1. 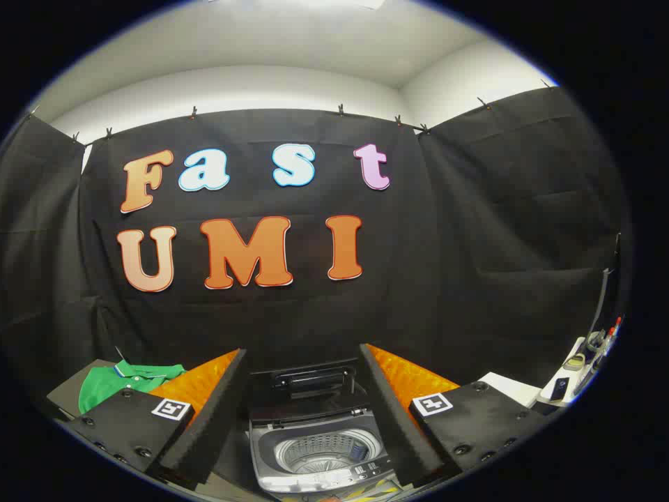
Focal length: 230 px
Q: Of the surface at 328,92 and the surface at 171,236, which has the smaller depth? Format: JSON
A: {"value": "surface at 171,236"}
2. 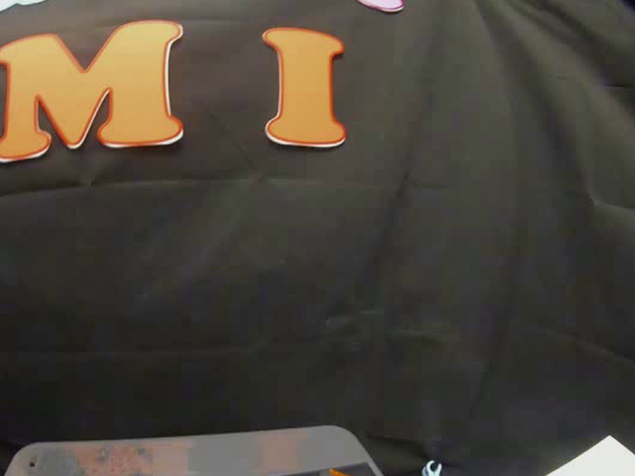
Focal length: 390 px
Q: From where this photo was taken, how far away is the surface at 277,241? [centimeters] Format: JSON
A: {"value_cm": 79.1}
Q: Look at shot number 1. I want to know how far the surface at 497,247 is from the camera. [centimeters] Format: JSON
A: {"value_cm": 93.9}
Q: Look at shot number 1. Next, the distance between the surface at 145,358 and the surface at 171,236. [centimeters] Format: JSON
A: {"value_cm": 78.6}
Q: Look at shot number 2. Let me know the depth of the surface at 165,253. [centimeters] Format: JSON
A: {"value_cm": 72.8}
